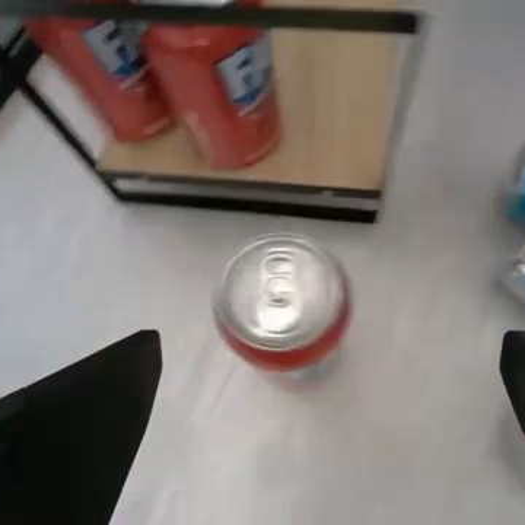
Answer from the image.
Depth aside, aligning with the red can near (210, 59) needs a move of 0.045 m left and 0.072 m up.
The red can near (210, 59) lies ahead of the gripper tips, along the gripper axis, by 0.141 m.
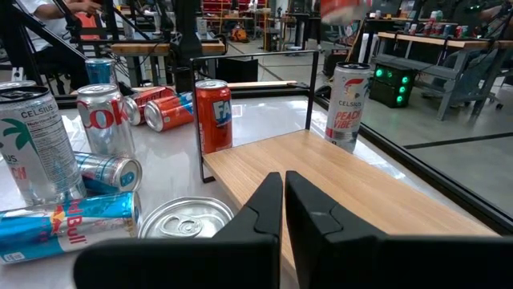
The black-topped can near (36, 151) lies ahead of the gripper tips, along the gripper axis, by 0.149 m.
